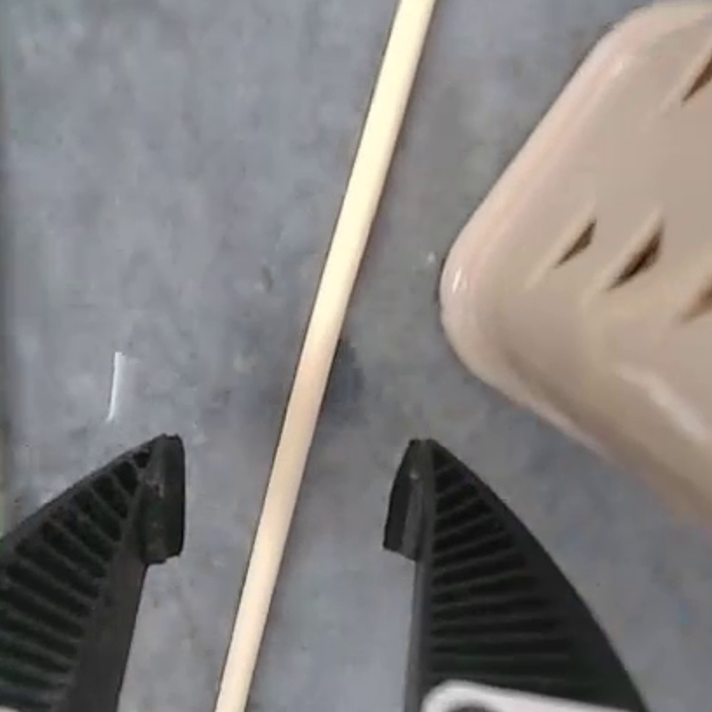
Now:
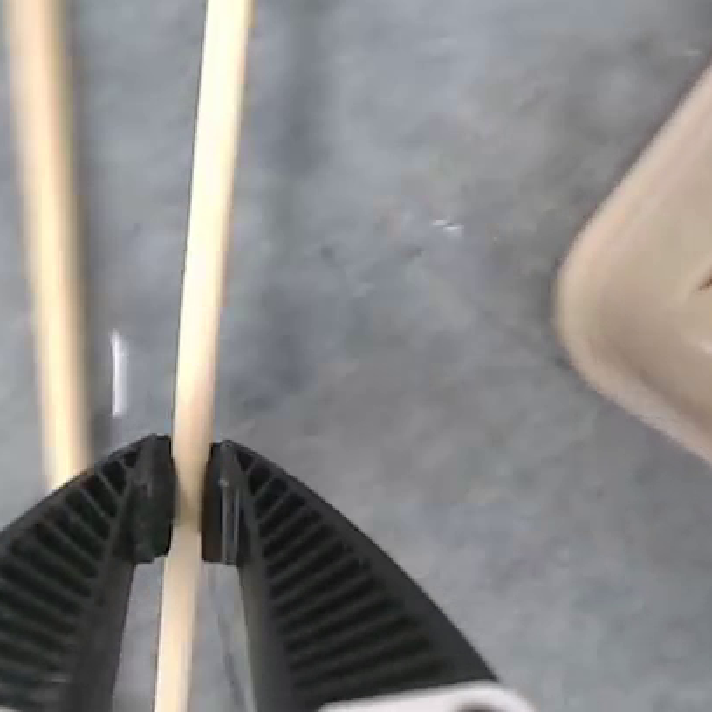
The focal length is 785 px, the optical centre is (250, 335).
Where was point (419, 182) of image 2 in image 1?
[311, 188]
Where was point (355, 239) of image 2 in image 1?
[253, 243]
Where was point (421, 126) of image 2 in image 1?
[309, 137]
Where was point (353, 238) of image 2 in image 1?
[251, 241]
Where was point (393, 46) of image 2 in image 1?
[280, 63]
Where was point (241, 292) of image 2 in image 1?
[148, 294]
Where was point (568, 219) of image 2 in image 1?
[450, 221]
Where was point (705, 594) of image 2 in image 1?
[607, 582]
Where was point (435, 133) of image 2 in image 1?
[323, 143]
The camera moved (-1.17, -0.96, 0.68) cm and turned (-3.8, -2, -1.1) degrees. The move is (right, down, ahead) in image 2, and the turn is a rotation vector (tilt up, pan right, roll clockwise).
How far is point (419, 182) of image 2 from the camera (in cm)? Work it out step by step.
Same point in image 1: (311, 188)
Lens distortion: small
Corrected for the turn = (311, 188) rotated by (3.8, 2, 1.1) degrees = (343, 134)
Parallax in x = 343 - 419 = -76 px
Pixels from centre = 343 - 250 = 93 px
Depth = (focal length * move right - pixels from centre * move ahead) / parallax = (785 * (-1.17) - 93 * 0.68) / (-76) = (-918.45 - 63.24) / (-76) = -981.69 / (-76) = 12.9 cm
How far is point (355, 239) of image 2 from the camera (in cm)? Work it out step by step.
Same point in image 1: (253, 243)
Lens distortion: small
Corrected for the turn = (253, 243) rotated by (3.8, 2, 1.1) degrees = (283, 190)
Parallax in x = 283 - 355 = -72 px
Pixels from centre = 283 - 250 = 33 px
Depth = (focal length * move right - pixels from centre * move ahead) / parallax = (785 * (-1.17) - 33 * 0.68) / (-72) = (-918.45 - 22.44) / (-72) = -940.89 / (-72) = 13.1 cm
